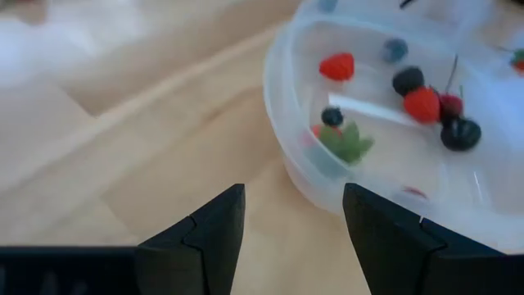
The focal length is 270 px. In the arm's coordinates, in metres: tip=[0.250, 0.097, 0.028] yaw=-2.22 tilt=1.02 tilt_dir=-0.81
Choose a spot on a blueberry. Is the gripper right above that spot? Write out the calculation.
Blueberry: pixel (332, 114)
Going straight down, the gripper lands at: (264, 230)
Gap right in the picture ≈ 0.049 m
Gap up in the picture ≈ 0.087 m
Picture right, in the arm's axes = (cos(yaw), sin(yaw)) = (cos(-2.22), sin(-2.22)) = (-0.605, -0.797)
Picture up, in the arm's axes = (-sin(yaw), cos(yaw)) = (0.797, -0.605)
Move = gap right · picture right + gap up · picture up = 0.049 · (-0.605, -0.797) + 0.087 · (0.797, -0.605) = (0.040, -0.092) m
New position = tip + move = (0.250, 0.097) + (0.040, -0.092) = (0.290, 0.005) m
Distance to move = √(0.040² + (-0.092)²) = 0.100 m
Lined up (within 0.02 m)? 0.100 ≥ 0.02, so no
